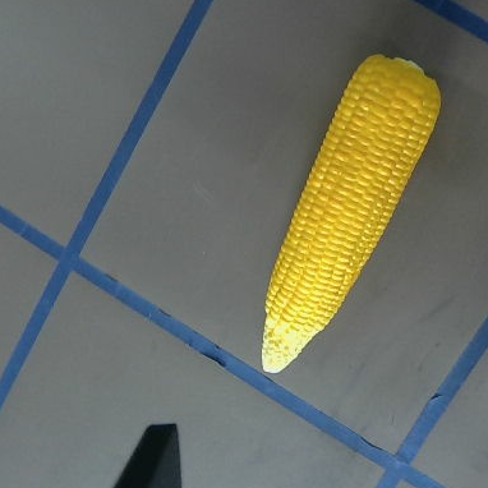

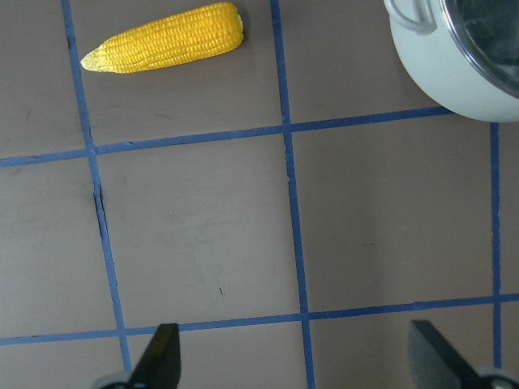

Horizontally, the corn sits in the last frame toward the left.
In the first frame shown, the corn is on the right.
